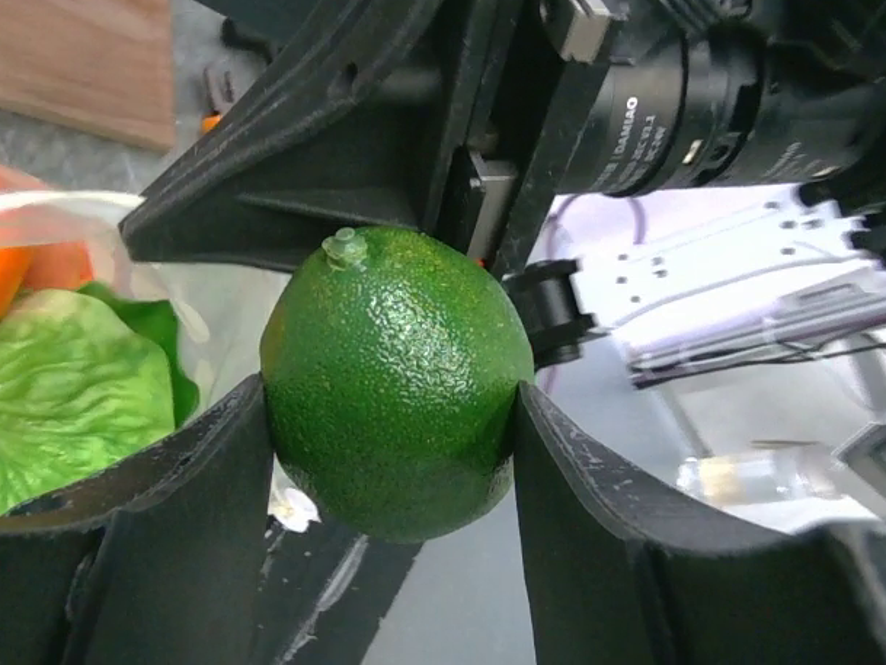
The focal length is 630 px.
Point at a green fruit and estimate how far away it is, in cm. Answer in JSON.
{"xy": [396, 351], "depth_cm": 12.2}
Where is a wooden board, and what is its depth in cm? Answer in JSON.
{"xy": [41, 40], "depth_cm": 39.7}
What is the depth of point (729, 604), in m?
0.05
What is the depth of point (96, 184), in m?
0.41
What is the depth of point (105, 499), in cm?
7.6
